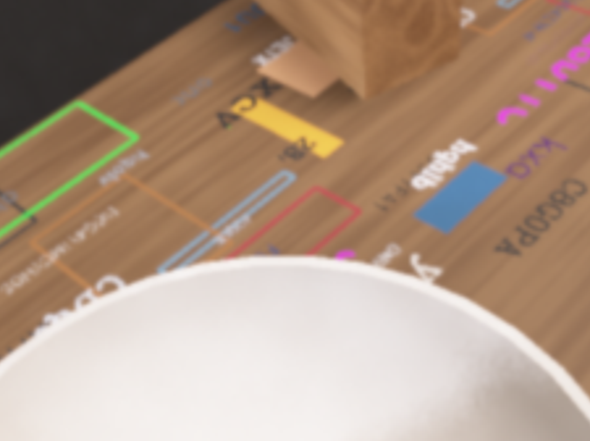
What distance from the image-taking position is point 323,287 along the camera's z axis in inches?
8.84

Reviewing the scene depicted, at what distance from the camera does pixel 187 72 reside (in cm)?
36.3

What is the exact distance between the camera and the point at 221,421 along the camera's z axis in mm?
226

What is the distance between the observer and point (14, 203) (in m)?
0.31

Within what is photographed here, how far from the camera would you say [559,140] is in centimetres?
30.8

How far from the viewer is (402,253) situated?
276 mm

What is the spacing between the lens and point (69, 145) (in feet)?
1.10

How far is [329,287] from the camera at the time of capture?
224 mm
